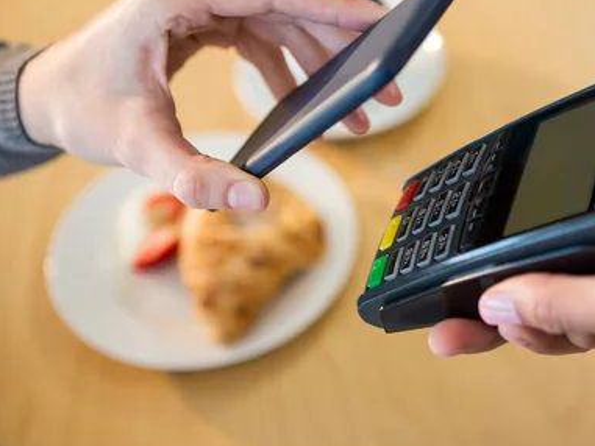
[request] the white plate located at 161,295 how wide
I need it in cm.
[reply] 19.9 centimetres.
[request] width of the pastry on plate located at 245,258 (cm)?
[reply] 9.6 centimetres.
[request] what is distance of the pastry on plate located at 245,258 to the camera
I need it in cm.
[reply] 88.4 centimetres.
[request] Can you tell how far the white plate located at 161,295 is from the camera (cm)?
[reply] 90.4 centimetres.
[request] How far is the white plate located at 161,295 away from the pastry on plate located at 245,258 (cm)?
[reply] 6.5 centimetres.
